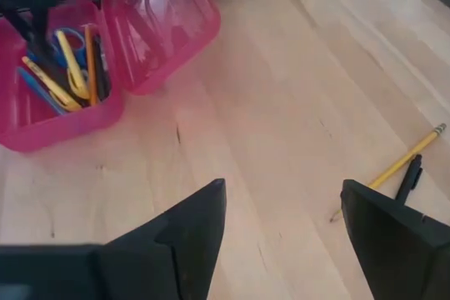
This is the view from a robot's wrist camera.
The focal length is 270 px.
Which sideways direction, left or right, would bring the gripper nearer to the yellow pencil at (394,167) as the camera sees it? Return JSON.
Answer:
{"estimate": "right"}
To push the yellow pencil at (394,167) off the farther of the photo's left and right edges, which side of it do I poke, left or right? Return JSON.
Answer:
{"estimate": "right"}
